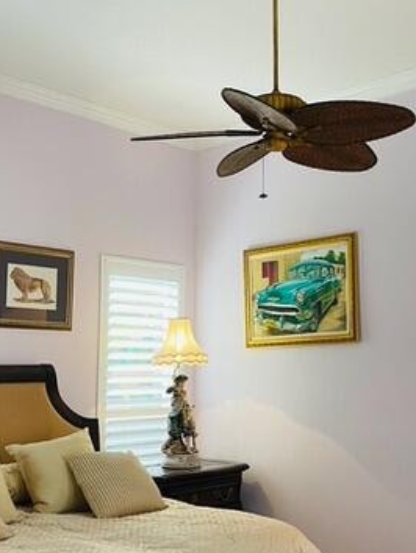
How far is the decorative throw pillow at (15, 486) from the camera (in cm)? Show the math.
Endpoints: (8, 462), (23, 505)
True span ≈ 26.3 cm
Span in the image = √((23 - 8)² + (505 - 462)²) = 46 px
Focal length ≈ 760 px
Depth = focal length × true span / span in the image = 760 × 26.3 / 46 = 434.5 cm
